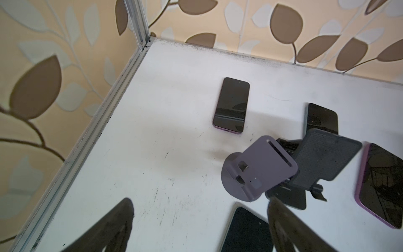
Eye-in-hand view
Am I to the right of the purple-edged phone at (231, 105), meaning I should slide left? Write 1 for yes and 0 for no.
0

What is the separation between the fingertips and the empty purple round-based stand at (261, 166), in cm?
13.4 centimeters.

How far past the fingertips, in the pointing direction, is the purple-edged phone at (231, 105), in cm?
25.9 centimeters.

